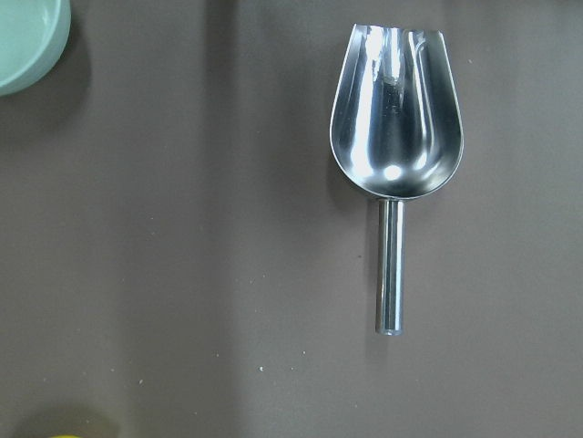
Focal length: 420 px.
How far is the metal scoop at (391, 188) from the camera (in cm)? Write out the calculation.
Real span ~ 23.1 cm
Opposite edges: (379, 332), (405, 29)
Apparent span = sqrt((405 - 379)**2 + (332 - 29)**2) = 304 px
Distance = focal length * real span / apparent span = 420 * 23.1 / 304 = 31.9 cm
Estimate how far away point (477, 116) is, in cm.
34.4
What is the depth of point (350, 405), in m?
0.342
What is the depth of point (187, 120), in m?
0.339
